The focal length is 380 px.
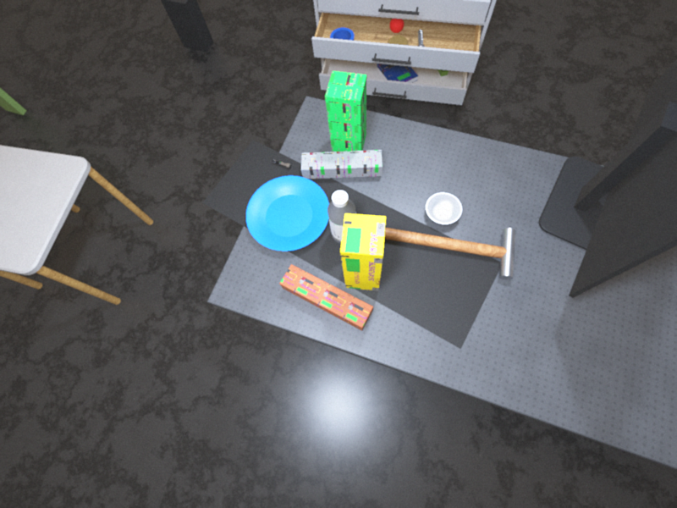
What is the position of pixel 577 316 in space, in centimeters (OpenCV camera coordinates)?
(48.8, 12.7, 77.7)

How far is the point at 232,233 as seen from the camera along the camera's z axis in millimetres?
1707

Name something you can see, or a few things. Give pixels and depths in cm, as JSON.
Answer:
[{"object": "plate", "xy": [287, 213], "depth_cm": 89.9}, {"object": "box", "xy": [347, 111], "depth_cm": 80.6}, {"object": "bowl", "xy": [443, 208], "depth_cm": 87.9}, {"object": "hammer", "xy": [465, 246], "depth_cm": 82.0}]

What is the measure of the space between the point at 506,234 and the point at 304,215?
1.483 feet

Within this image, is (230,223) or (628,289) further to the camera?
(230,223)

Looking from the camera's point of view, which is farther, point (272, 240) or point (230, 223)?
point (230, 223)

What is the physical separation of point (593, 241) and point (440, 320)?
320mm

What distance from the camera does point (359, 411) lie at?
140.5cm

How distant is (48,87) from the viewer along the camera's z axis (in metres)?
2.106

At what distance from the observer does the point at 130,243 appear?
1.720 metres

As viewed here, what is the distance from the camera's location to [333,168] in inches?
35.19

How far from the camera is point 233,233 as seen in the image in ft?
5.598

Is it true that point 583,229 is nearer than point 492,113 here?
Yes

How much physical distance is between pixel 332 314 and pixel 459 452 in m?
0.898

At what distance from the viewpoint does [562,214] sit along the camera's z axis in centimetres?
84.9

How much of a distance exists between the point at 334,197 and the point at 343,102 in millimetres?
214

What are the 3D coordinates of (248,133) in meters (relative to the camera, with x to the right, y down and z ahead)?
(-0.451, -0.603, 1.905)

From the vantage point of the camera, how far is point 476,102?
188.5 cm
